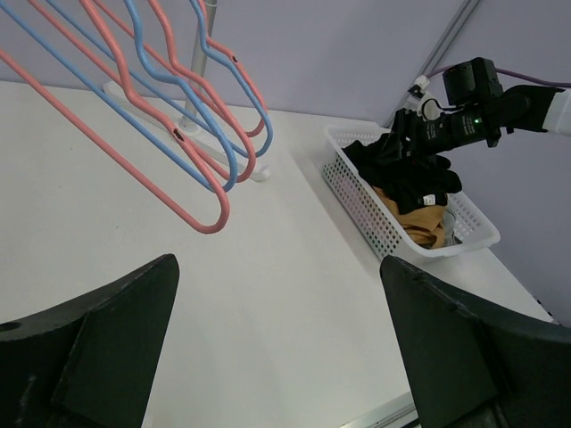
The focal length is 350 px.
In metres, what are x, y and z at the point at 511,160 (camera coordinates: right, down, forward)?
(0.554, -0.139, 0.848)

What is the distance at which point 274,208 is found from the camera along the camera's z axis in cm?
63.9

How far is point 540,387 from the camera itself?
6.0 centimetres

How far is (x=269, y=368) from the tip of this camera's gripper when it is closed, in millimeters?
329

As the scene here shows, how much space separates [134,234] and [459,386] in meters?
0.48

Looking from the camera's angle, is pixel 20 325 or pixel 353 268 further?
pixel 353 268

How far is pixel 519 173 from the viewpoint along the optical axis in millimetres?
834

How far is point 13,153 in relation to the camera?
0.51m

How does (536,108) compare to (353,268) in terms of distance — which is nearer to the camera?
(536,108)

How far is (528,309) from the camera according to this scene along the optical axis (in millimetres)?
713

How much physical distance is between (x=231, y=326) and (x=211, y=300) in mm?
45

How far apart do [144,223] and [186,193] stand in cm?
9.7

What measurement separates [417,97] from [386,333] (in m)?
0.42

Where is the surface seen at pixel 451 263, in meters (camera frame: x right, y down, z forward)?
(0.346, 0.097, 0.726)

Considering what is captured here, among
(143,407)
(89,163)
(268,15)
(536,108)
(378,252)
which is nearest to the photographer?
(143,407)

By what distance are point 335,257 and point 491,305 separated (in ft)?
1.71

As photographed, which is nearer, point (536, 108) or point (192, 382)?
point (192, 382)

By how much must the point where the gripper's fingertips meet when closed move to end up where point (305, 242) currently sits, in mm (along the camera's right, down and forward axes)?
(34, 24, 459)

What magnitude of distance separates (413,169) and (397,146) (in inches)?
1.98

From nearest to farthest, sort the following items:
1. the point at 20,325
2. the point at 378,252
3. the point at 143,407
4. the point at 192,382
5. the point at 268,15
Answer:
the point at 20,325 → the point at 143,407 → the point at 192,382 → the point at 378,252 → the point at 268,15

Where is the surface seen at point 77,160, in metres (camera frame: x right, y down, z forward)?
(-0.333, -0.090, 0.548)

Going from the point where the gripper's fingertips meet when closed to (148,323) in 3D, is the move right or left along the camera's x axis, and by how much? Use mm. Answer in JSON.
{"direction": "left", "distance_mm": 44}

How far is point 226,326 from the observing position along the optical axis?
17.64 inches

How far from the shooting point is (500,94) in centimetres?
48.5

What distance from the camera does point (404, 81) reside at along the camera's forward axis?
1.03 metres

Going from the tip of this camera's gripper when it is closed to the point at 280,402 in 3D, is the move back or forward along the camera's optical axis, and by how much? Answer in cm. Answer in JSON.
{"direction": "forward", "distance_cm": 25.9}

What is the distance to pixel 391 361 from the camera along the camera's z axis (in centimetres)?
50.3
